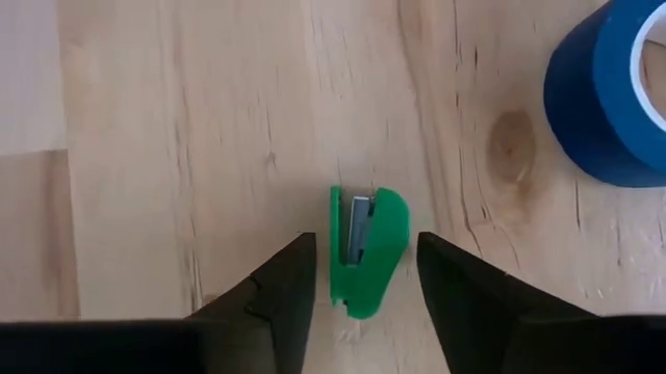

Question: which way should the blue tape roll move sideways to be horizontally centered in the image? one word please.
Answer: Left.

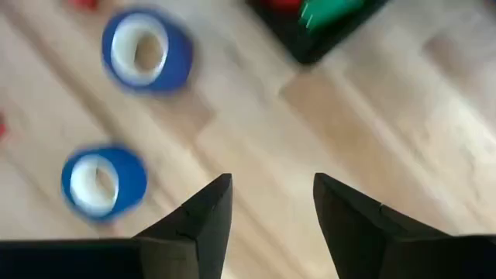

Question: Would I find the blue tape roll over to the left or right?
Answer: Left.

